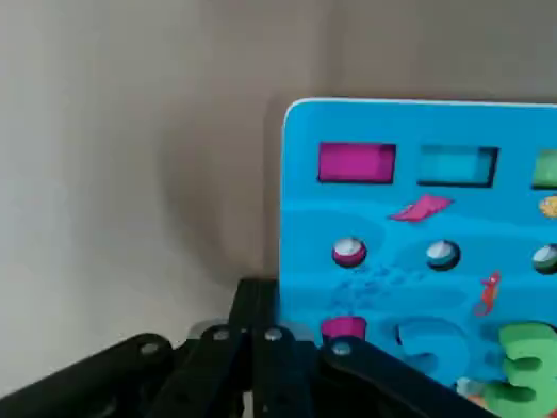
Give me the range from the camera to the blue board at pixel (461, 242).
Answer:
around 13.8 cm
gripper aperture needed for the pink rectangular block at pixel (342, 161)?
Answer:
around 1.3 cm
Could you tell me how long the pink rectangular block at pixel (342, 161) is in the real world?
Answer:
around 2.4 cm
